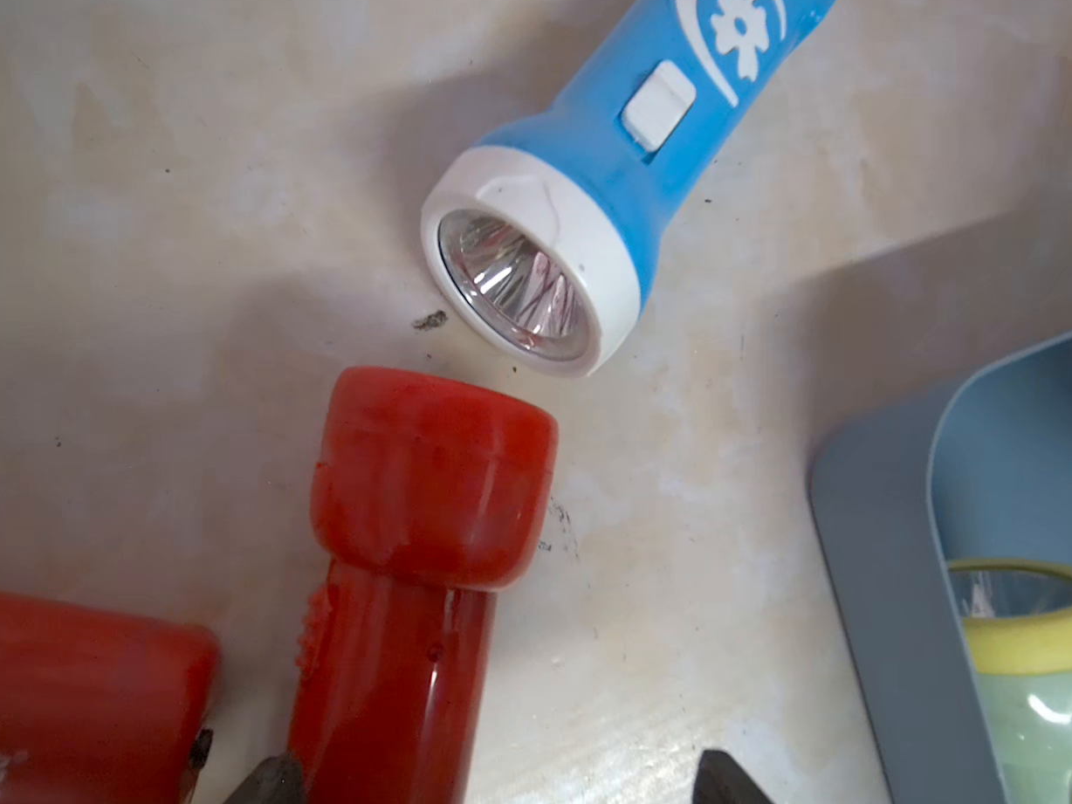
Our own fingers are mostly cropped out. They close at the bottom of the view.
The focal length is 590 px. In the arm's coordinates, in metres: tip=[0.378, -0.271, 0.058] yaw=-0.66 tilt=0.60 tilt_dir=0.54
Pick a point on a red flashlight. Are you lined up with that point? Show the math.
Red flashlight: pixel (431, 484)
Where the gripper would land if lowered vertically: (477, 776)
Error right in the image ≈ -0.010 m
Error up in the image ≈ 0.047 m
Image right, in the arm's axes = (cos(yaw), sin(yaw)) = (cos(-0.66), sin(-0.66)) = (0.790, -0.613)
Image up, in the arm's axes = (-sin(yaw), cos(yaw)) = (0.613, 0.790)
Move = error right · image right + error up · image up = -0.010 · (0.790, -0.613) + 0.047 · (0.613, 0.790) = (0.021, 0.043) m
New position = tip + move = (0.378, -0.271) + (0.021, 0.043) = (0.399, -0.228) m
Distance to move = √(0.021² + 0.043²) = 0.048 m
Lined up (within 0.02 m)? 0.048 ≥ 0.02, so no
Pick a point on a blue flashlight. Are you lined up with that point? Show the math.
Blue flashlight: pixel (547, 211)
Where the gripper would land if lowered vertically: (477, 776)
Error right in the image ≈ 0.009 m
Error up in the image ≈ 0.089 m
Image right, in the arm's axes = (cos(yaw), sin(yaw)) = (cos(-0.66), sin(-0.66)) = (0.790, -0.613)
Image up, in the arm's axes = (-sin(yaw), cos(yaw)) = (0.613, 0.790)
Move = error right · image right + error up · image up = 0.009 · (0.790, -0.613) + 0.089 · (0.613, 0.790) = (0.062, 0.065) m
New position = tip + move = (0.378, -0.271) + (0.062, 0.065) = (0.440, -0.206) m
Distance to move = √(0.062² + 0.065²) = 0.090 m
Lined up (within 0.02 m)? 0.090 ≥ 0.02, so no
